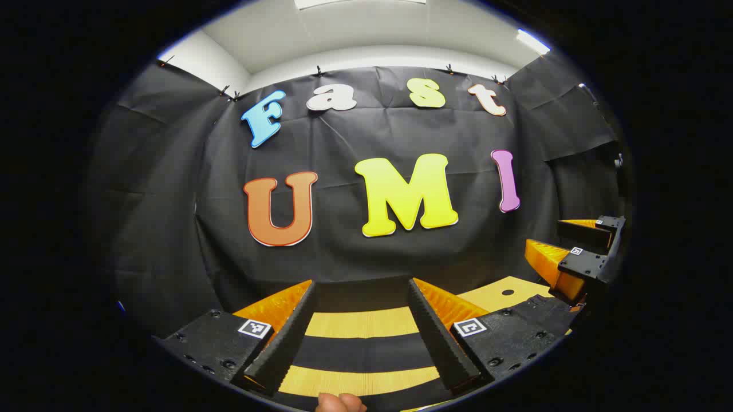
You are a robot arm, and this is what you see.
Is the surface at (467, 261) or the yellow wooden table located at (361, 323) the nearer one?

yellow wooden table located at (361, 323)

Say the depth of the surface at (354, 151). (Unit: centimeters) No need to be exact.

63

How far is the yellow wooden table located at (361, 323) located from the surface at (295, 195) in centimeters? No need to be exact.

55

